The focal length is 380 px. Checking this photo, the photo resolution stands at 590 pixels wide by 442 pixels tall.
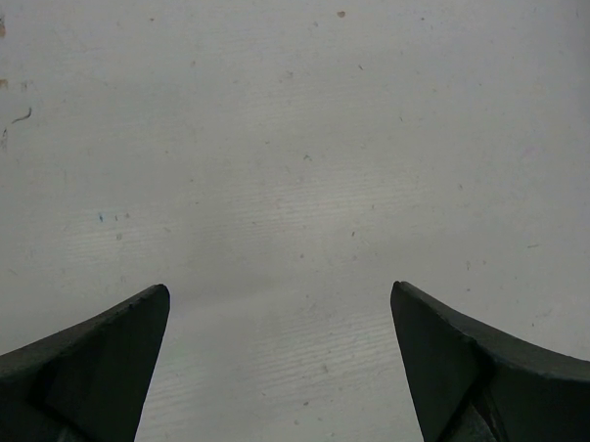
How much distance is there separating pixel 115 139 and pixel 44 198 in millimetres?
65

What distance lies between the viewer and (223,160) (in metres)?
0.29

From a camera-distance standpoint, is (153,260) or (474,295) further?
(474,295)

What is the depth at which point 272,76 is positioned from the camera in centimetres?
30.2

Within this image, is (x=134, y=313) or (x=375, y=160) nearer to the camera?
(x=134, y=313)

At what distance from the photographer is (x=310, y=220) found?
0.29m

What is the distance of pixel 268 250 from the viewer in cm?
28.9

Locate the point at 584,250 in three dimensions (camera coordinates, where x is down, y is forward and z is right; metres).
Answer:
(0.026, 0.326, 0.254)

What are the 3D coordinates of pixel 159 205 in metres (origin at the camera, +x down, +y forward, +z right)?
(-0.011, 0.281, -0.099)

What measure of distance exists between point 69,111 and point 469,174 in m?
0.32

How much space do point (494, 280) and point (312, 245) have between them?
157 millimetres

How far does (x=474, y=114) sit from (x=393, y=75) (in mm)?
77

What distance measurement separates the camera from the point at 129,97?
286 millimetres

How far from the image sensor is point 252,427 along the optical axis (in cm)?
27.6

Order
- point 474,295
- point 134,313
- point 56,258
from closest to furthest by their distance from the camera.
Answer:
point 134,313, point 56,258, point 474,295

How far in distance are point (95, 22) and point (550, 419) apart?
34.7 centimetres

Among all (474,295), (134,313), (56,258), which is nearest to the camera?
(134,313)

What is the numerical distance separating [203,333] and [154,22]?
0.781 ft

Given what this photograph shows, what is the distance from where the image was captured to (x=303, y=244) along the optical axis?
0.29 m

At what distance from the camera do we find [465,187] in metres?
0.32

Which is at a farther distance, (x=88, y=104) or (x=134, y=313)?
(x=88, y=104)

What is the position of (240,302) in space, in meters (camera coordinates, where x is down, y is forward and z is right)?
(0.061, 0.283, -0.041)

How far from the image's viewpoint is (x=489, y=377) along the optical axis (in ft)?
0.25
